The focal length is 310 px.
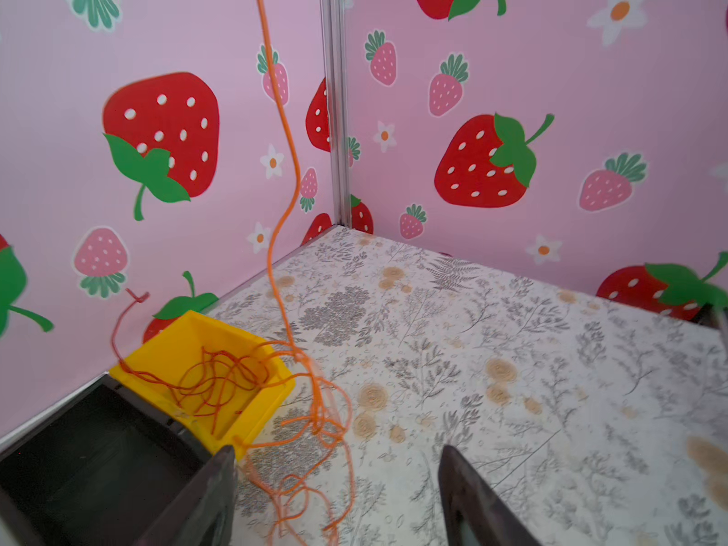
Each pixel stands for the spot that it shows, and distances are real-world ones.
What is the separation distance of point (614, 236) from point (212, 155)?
707mm

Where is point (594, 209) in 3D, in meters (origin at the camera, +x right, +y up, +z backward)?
(0.392, 0.101, -0.564)

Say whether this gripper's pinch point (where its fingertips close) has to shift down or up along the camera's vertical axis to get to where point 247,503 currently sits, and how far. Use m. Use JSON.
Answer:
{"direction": "down", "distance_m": 0.166}

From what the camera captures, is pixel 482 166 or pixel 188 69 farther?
pixel 482 166

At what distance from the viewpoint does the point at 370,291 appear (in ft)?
1.899

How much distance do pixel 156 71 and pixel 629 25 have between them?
25.45 inches

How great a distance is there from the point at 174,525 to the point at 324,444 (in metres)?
0.318

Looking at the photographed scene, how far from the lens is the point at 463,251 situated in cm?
73.2

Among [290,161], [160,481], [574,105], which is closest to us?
[160,481]

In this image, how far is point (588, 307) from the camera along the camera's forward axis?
0.539 m

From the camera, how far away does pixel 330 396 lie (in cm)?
39.7

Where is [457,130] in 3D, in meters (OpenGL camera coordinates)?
(0.179, 0.257, -0.622)

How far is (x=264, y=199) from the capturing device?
0.635 metres

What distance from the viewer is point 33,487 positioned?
271 millimetres

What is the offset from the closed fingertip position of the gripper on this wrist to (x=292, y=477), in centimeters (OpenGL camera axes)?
(-6.9, -15.3, -22.5)

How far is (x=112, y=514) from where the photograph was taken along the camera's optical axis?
28.0 cm

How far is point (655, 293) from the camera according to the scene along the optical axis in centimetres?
57.2

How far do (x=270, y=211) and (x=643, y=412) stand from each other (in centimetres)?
66.4

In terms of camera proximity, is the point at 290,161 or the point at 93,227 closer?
the point at 93,227

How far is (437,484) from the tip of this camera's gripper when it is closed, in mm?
283

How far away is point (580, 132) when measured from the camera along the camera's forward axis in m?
0.529

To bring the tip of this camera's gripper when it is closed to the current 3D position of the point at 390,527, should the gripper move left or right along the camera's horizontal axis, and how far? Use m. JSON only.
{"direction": "right", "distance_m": 0.033}

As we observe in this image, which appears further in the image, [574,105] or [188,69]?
[574,105]

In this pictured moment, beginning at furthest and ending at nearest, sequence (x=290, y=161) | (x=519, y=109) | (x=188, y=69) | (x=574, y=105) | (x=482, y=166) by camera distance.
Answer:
(x=290, y=161) > (x=482, y=166) > (x=519, y=109) > (x=574, y=105) > (x=188, y=69)

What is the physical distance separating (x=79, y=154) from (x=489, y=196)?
0.675 metres

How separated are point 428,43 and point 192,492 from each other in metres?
0.694

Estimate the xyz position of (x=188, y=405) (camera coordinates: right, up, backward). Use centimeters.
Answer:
(-23.2, -16.3, -37.6)
